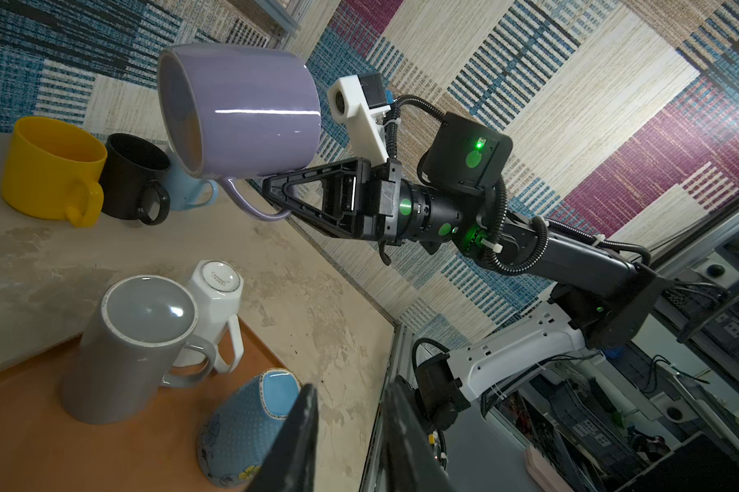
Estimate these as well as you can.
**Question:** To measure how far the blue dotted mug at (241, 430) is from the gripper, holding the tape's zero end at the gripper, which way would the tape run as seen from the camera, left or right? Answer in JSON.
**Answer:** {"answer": "left"}

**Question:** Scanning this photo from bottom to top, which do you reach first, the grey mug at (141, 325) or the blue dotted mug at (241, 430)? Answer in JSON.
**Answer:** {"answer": "the blue dotted mug"}

